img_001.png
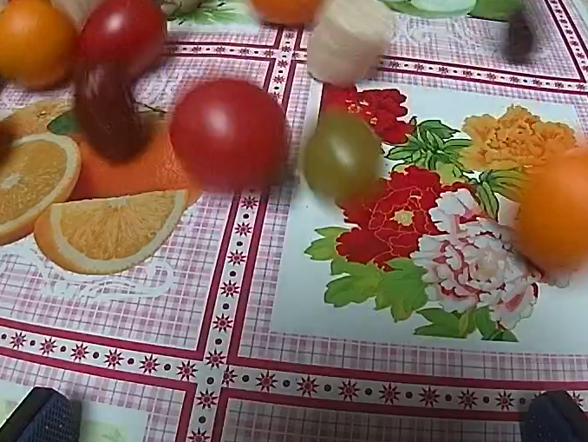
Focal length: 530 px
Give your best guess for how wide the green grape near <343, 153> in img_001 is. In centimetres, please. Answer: ~2.2 centimeters
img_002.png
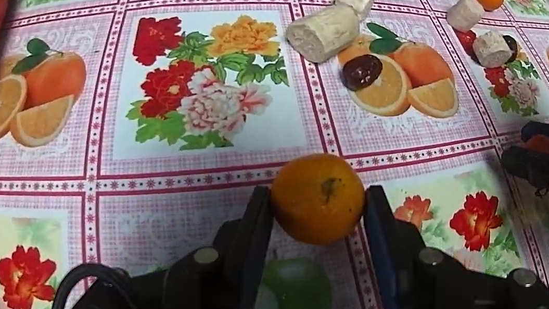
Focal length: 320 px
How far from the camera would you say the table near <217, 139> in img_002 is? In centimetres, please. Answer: ~15.0 centimeters
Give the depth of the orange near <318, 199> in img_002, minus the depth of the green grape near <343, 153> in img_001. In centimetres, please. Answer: -3.0 centimeters
